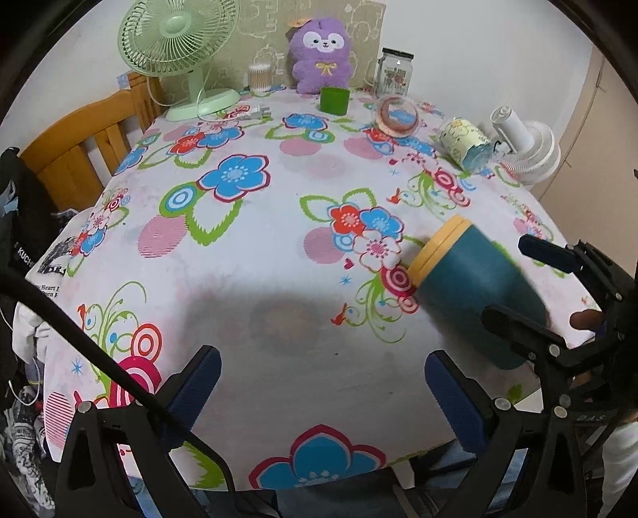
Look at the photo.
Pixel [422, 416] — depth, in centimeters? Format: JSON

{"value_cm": 13.0}

